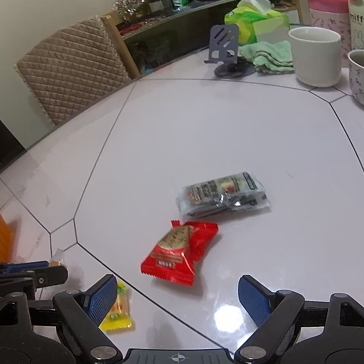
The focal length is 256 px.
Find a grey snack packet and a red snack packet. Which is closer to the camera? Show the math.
Grey snack packet: pixel (222, 195), depth ≈ 23.7 cm
Red snack packet: pixel (180, 251), depth ≈ 21.1 cm
Depths: 21.1 < 23.7
Answer: red snack packet
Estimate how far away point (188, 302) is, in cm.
21.8
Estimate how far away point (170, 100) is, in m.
0.428
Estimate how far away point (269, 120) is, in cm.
31.4
